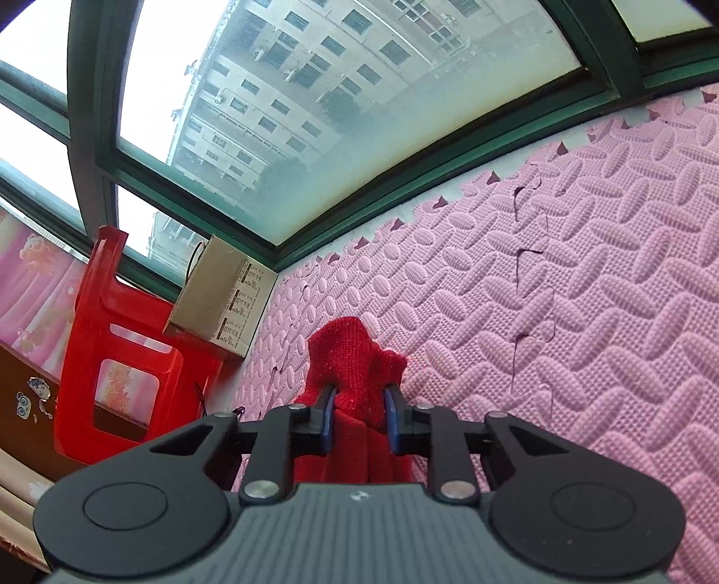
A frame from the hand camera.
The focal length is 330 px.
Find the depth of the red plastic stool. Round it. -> 75 cm
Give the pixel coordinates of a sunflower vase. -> not in this picture
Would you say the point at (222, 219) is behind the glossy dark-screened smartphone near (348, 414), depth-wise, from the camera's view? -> not in frame
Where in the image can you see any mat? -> (584, 337)
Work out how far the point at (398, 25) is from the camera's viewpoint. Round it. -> 21 cm
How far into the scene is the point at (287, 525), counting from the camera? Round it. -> 5 cm
